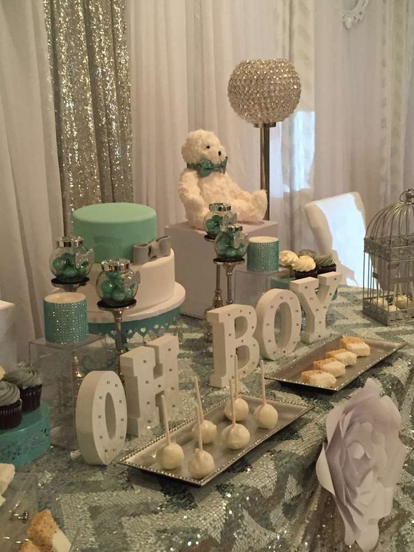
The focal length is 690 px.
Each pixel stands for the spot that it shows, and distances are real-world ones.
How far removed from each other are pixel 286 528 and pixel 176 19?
1665 mm

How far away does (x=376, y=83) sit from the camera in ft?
10.4

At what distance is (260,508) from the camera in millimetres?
877

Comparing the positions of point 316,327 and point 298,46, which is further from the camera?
point 298,46

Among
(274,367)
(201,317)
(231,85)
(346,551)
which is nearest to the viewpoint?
(346,551)

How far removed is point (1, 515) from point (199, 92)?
1.81 m

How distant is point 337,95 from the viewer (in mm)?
3004

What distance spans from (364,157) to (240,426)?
8.27 feet

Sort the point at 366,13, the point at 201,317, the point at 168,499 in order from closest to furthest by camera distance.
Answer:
the point at 168,499 < the point at 201,317 < the point at 366,13

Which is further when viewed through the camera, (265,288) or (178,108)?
(178,108)

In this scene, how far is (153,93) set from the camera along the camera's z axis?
2.09 meters

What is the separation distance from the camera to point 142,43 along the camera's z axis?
201 cm

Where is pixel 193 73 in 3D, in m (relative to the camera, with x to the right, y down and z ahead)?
(-0.04, -0.67, 2.29)

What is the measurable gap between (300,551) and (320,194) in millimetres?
2254

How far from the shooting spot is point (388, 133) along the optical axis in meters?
3.24

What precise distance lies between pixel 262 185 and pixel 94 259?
88 cm

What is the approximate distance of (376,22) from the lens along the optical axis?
10.2ft

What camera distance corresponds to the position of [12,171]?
1.68 metres

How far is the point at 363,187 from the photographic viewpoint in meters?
3.27

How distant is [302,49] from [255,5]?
0.34m

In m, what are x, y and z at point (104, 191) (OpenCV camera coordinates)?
(-0.29, -0.24, 1.95)

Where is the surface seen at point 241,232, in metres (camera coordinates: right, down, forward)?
(0.06, -0.08, 1.26)

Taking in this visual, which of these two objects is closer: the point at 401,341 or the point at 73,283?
the point at 73,283
